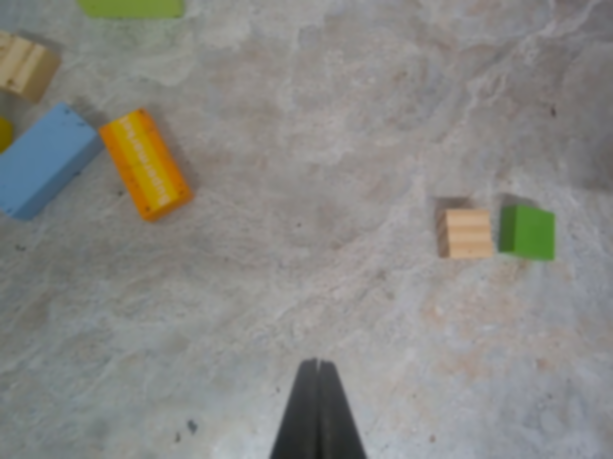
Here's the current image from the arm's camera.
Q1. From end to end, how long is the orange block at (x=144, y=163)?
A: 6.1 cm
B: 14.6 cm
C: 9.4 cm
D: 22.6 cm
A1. A: 6.1 cm

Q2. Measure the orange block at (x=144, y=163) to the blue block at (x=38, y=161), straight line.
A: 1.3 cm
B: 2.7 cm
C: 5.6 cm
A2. C: 5.6 cm

